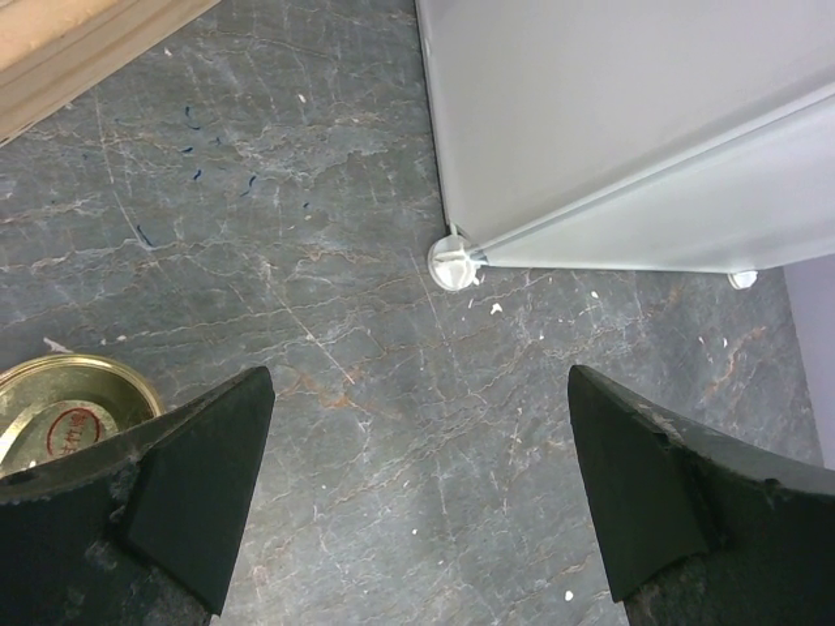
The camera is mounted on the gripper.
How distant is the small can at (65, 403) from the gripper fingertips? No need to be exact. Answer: It's 0.13 metres.
